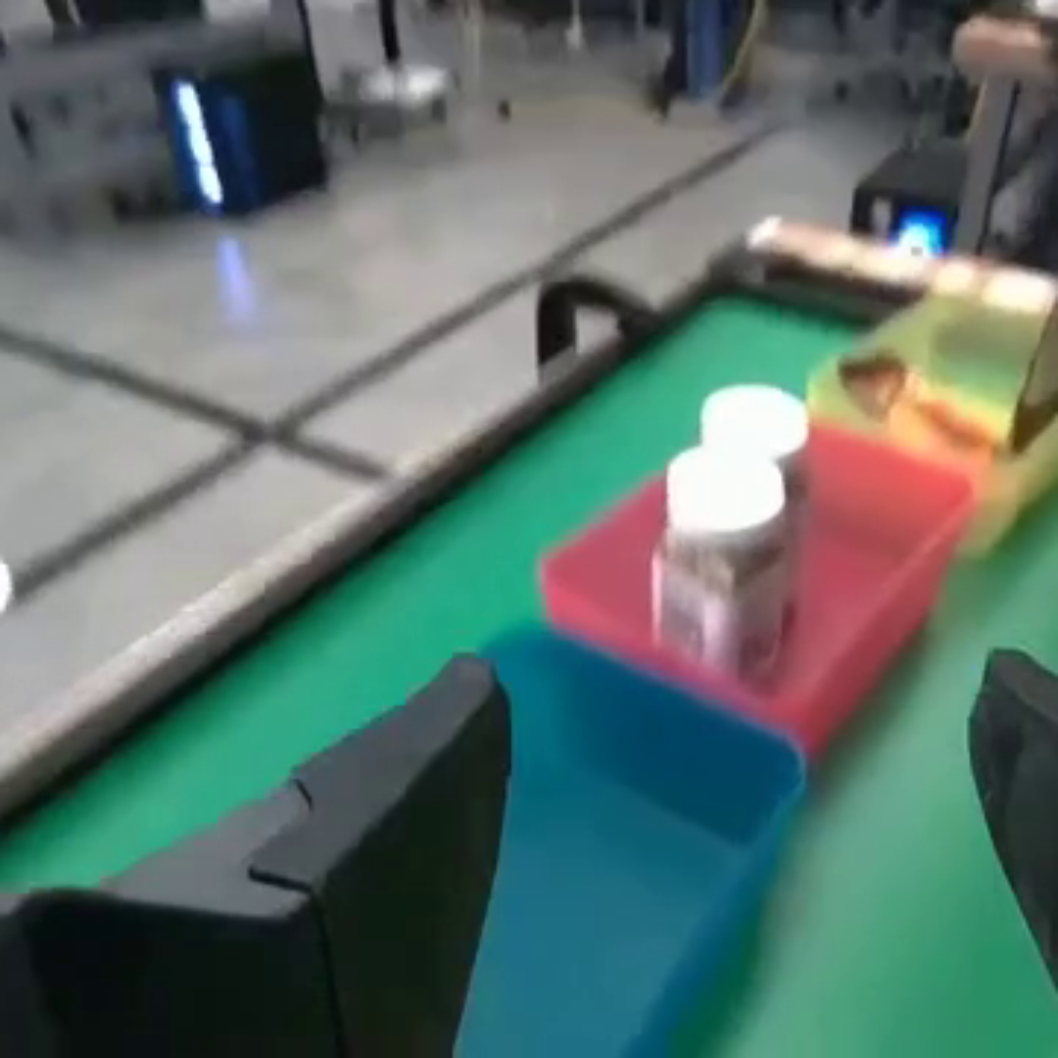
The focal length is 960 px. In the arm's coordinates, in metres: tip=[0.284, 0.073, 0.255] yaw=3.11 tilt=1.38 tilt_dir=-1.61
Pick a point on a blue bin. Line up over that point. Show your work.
Blue bin: at (656, 789)
Going straight down, the gripper lands: below the image
Gap right in the image ≈ 0.001 m
Gap up in the image ≈ 0.204 m
Image right, in the arm's axes = (cos(yaw), sin(yaw)) = (cos(3.11), sin(3.11)) = (-1.000, 0.032)
Image up, in the arm's axes = (-sin(yaw), cos(yaw)) = (-0.032, -1.000)
Move = gap right × image right + gap up × image up = 0.001 × (-1.000, 0.032) + 0.204 × (-0.032, -1.000) = (-0.008, -0.204) m
Target = tip + move = (0.284, 0.073) + (-0.008, -0.204) = (0.276, -0.131) m
Length of the move = √((-0.008)² + (-0.204)²) = 0.204 m
Lined up before the move (within 0.02 m)? 0.204 ≥ 0.02, so no
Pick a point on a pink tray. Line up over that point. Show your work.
Pink tray: at (891, 504)
Going straight down, the gripper lands: below the image
Gap right in the image ≈ 0.127 m
Gap up in the image ≈ 0.377 m
Image right, in the arm's axes = (cos(yaw), sin(yaw)) = (cos(3.11), sin(3.11)) = (-1.000, 0.032)
Image up, in the arm's axes = (-sin(yaw), cos(yaw)) = (-0.032, -1.000)
Move = gap right × image right + gap up × image up = 0.127 × (-1.000, 0.032) + 0.377 × (-0.032, -1.000) = (-0.139, -0.373) m
Target = tip + move = (0.284, 0.073) + (-0.139, -0.373) = (0.145, -0.300) m
Length of the move = √((-0.139)² + (-0.373)²) = 0.398 m
Lined up before the move (within 0.02 m)? 0.398 ≥ 0.02, so no
